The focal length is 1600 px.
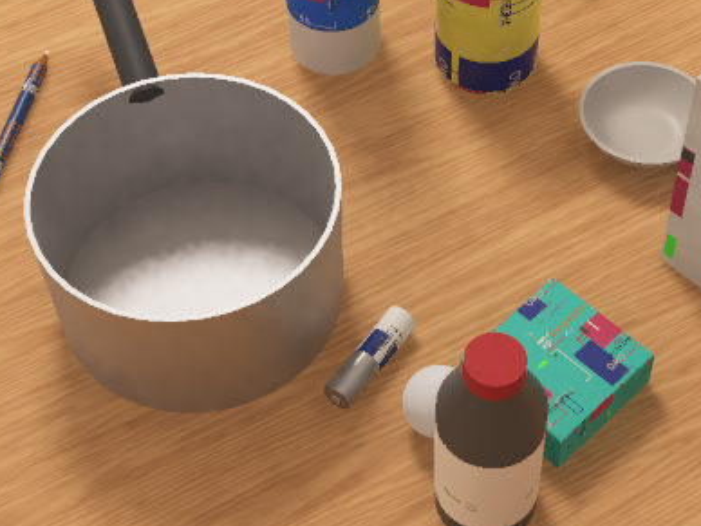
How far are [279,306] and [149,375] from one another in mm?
84

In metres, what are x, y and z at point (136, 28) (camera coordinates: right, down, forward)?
(-0.124, -0.136, 0.928)

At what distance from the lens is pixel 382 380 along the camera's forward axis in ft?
2.947

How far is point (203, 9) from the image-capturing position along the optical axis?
1.074 meters

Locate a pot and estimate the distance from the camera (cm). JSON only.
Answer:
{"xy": [183, 216], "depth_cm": 96.7}

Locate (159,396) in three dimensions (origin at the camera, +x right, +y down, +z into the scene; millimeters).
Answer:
(-104, 73, 879)

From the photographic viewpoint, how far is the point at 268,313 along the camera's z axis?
83.2 cm

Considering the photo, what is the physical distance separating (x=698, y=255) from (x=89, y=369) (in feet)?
1.152

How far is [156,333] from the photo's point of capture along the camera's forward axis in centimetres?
82.3

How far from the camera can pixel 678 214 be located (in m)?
0.898

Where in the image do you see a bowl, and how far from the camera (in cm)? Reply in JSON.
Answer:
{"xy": [638, 112], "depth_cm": 100.3}

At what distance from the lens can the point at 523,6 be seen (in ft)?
3.142

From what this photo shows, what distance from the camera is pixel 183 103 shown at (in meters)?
0.926

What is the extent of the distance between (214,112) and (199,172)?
0.181 feet

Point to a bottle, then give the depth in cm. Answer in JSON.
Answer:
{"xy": [488, 441], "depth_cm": 75.8}

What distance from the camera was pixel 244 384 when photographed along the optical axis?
0.875 m

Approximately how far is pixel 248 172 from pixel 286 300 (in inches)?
6.13
